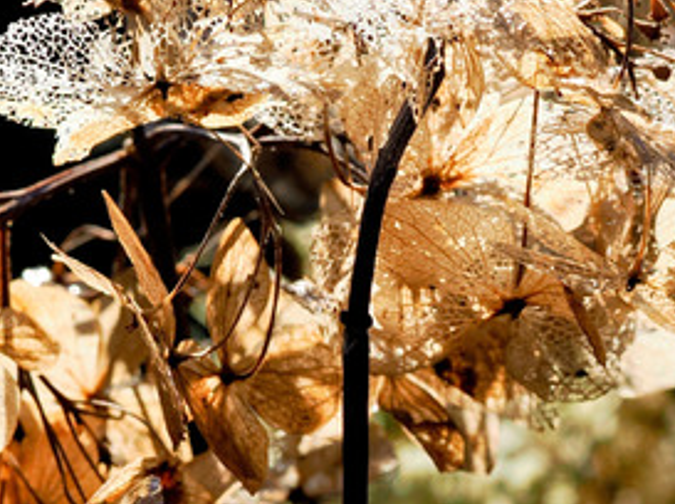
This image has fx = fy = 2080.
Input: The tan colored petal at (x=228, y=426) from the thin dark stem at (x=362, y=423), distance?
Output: 2.9 centimeters
